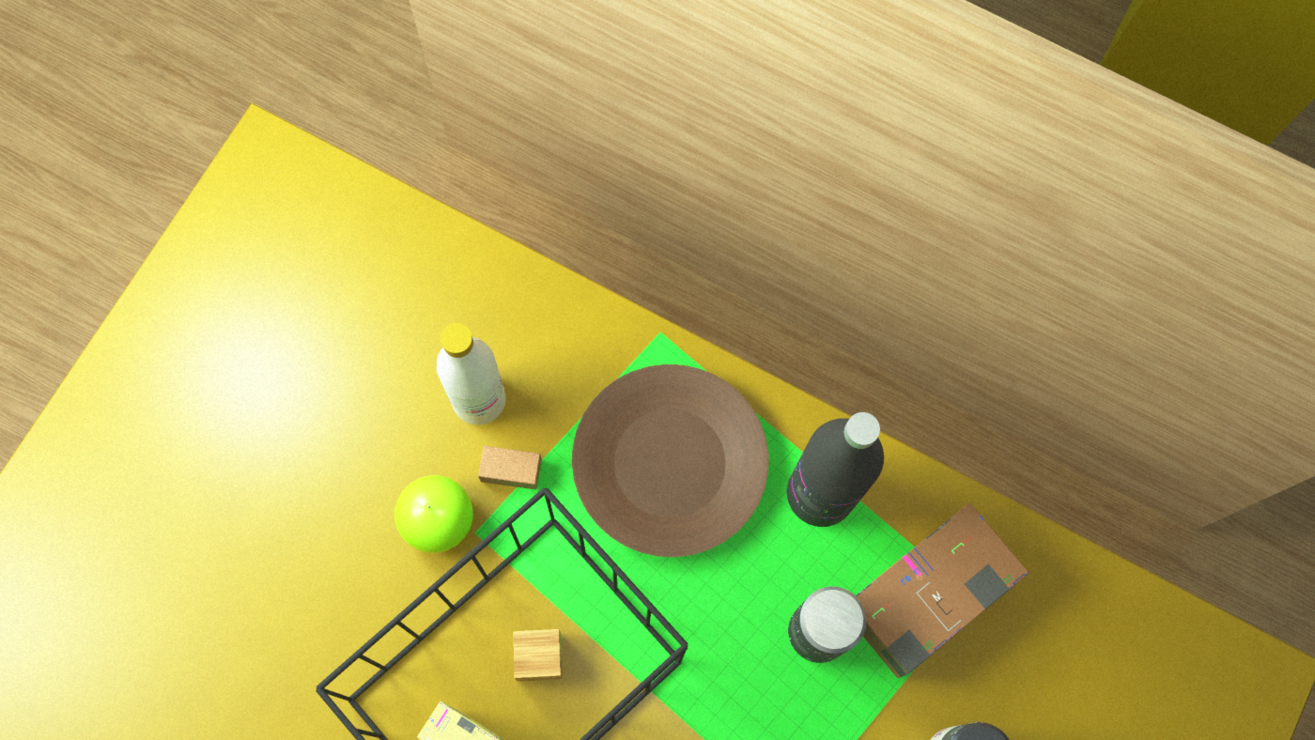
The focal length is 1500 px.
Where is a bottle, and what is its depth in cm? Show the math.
Pixel: (470, 376)
Edge pixels: (443, 384), (495, 362)
Span in the image = sqrt((495 - 443)^2 + (384 - 362)^2) = 56 px
True span ≈ 5.7 cm
Distance from the camera = focal length * true span / span in the image = 1500 * 5.7 / 56 = 152.7 cm
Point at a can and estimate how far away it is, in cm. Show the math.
Pixel: (827, 624)
Edge pixels: (804, 602), (850, 648)
Span in the image = sqrt((850 - 804)^2 + (648 - 602)^2) = 65 px
True span ≈ 6.4 cm
Distance from the camera = focal length * true span / span in the image = 1500 * 6.4 / 65 = 147.7 cm
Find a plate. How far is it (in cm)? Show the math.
Pixel: (670, 460)
Edge pixels: (572, 460), (767, 460)
Span in the image = 767 - 572 = 195 px
True span ≈ 21.2 cm
Distance from the camera = focal length * true span / span in the image = 1500 * 21.2 / 195 = 163.1 cm
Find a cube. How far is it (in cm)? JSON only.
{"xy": [537, 655], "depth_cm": 153.9}
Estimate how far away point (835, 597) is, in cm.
148.7
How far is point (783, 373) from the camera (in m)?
2.435
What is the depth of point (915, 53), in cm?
153.4
